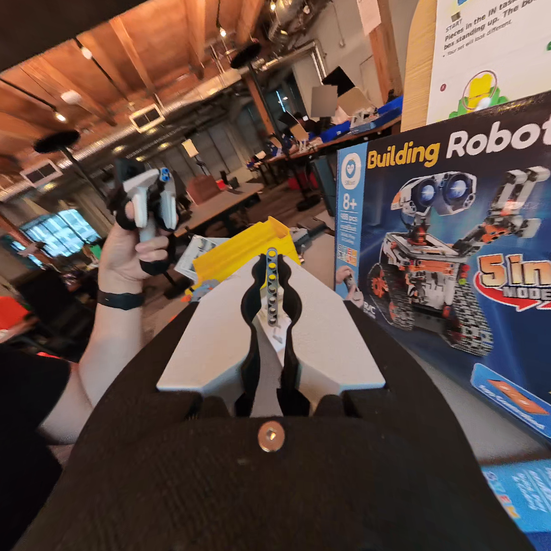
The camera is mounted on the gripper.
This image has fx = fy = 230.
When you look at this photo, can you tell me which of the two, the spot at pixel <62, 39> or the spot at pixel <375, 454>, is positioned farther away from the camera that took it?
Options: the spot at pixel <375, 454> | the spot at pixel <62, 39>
the spot at pixel <62, 39>
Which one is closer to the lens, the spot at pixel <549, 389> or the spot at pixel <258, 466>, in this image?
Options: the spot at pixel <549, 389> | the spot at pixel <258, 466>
the spot at pixel <258, 466>
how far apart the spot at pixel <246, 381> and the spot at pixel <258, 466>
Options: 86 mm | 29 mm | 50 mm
29 mm
